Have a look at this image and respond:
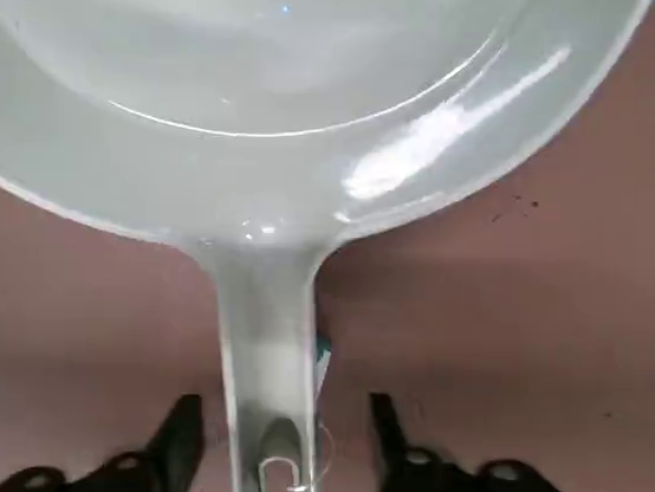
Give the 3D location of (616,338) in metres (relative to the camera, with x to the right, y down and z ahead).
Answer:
(0.153, 0.049, 0.246)

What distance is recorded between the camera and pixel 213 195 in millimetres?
163

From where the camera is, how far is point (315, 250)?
16.3 cm

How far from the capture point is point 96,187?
0.477ft

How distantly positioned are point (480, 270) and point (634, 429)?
0.539 ft

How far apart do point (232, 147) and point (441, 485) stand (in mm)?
134

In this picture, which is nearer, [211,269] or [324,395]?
[211,269]

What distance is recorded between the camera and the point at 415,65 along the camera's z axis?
0.567 ft

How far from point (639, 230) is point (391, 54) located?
0.466 feet

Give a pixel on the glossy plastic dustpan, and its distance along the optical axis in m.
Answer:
(290,118), 0.179 m

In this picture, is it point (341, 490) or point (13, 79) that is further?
point (341, 490)

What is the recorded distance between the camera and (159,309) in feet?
0.726

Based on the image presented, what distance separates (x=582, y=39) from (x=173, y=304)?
0.655 feet

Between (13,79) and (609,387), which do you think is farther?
(609,387)

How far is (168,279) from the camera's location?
213 millimetres

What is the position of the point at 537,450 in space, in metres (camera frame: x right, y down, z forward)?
(0.131, 0.128, 0.287)

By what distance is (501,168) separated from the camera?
159 millimetres

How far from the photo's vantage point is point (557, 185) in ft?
0.658
